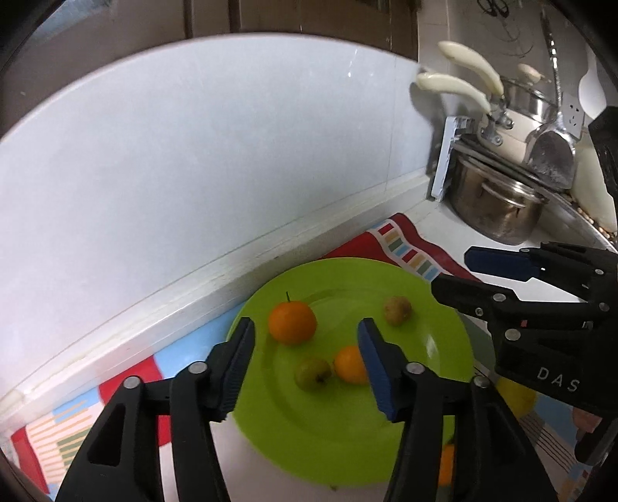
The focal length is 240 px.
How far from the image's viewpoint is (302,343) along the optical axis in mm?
205

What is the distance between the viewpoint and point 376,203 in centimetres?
30.6

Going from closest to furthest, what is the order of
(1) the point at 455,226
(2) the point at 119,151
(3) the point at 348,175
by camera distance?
(2) the point at 119,151
(3) the point at 348,175
(1) the point at 455,226

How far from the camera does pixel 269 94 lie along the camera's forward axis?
152 mm

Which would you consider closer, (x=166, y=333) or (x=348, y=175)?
(x=166, y=333)

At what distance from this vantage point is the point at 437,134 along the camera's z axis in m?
0.343

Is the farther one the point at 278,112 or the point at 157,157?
the point at 278,112

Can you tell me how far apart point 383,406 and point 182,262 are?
0.187 metres

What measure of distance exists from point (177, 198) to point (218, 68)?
0.102 metres

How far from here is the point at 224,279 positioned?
215 mm

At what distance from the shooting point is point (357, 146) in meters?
0.245

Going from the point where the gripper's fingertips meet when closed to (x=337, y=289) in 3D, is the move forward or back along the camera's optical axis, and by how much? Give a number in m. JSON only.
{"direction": "forward", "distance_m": 0.111}

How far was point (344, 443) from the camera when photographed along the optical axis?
136 millimetres

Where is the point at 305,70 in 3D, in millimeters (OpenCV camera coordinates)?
(-1, -164, 154)

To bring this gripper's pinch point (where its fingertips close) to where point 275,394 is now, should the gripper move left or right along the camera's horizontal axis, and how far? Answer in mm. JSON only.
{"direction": "left", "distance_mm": 24}

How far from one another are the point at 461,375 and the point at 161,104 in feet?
1.016

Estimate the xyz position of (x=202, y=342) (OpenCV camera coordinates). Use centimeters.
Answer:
(-9.9, 7.7, 20.4)

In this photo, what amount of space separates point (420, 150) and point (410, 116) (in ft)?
0.253

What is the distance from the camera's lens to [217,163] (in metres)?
0.162

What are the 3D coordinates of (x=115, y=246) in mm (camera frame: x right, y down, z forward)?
(-146, -12, 138)

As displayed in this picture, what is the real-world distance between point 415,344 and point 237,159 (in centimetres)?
22.4

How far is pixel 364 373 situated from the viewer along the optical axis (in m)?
0.162

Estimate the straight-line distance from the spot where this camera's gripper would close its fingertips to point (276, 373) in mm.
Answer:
83

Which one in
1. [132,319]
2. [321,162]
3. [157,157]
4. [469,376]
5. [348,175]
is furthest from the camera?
[348,175]

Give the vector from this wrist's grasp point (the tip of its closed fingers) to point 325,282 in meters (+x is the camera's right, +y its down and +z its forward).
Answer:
(0.020, -0.013, 0.114)

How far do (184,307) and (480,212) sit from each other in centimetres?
42.8

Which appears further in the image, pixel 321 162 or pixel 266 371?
pixel 321 162
